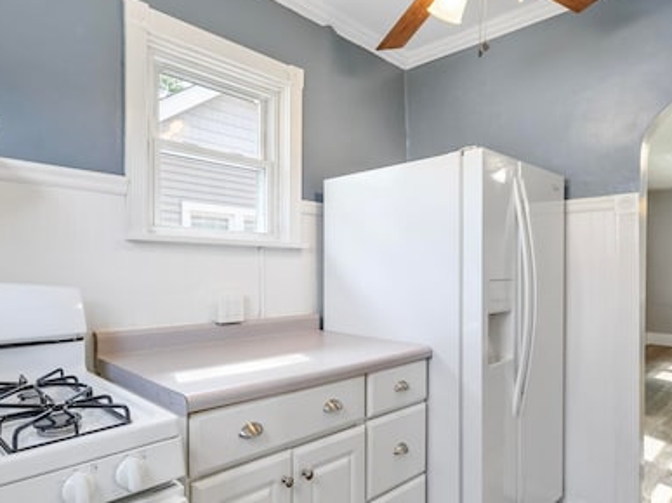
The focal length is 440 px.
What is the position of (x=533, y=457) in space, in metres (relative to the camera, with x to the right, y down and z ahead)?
(0.83, 0.89, 2.05)

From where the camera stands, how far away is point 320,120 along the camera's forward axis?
93.5 inches

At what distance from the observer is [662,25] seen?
2.21 metres

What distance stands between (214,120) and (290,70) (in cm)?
48

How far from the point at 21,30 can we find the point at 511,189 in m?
1.85

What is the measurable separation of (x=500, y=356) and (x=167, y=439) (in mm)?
1430

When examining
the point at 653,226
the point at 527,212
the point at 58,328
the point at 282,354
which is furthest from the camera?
the point at 653,226

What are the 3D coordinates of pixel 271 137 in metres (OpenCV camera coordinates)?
(-0.33, -0.56, 2.16)

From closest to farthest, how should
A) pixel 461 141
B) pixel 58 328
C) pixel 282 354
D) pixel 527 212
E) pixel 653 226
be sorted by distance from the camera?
pixel 58 328 → pixel 282 354 → pixel 527 212 → pixel 461 141 → pixel 653 226

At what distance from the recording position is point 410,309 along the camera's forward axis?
1.86 metres

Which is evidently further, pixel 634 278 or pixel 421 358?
pixel 634 278

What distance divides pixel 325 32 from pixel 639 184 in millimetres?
1661

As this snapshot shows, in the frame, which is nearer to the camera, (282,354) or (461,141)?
(282,354)

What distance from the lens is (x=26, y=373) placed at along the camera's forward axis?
1.14m

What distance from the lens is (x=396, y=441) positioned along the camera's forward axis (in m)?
1.64

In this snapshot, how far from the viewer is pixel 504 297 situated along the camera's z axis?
1.85m

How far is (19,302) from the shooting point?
45.7 inches

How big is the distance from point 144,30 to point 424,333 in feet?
5.23

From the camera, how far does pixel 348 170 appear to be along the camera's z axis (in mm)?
2527

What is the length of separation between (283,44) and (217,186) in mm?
797

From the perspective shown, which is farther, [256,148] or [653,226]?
[653,226]

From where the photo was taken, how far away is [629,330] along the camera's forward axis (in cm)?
221

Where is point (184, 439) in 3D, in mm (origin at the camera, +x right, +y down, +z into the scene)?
(-372, 458, 1016)
